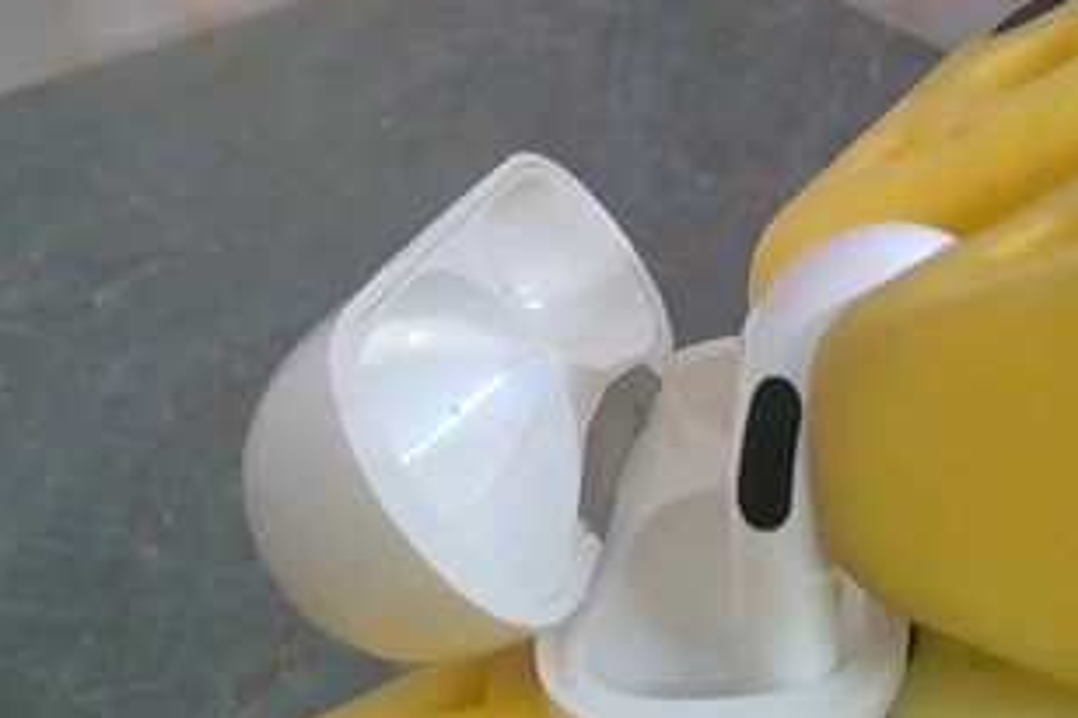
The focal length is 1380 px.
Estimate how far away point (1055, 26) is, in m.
0.107
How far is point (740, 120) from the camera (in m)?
0.696
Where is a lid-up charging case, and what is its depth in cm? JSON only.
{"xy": [418, 432], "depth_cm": 7.7}
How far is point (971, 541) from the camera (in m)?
0.070
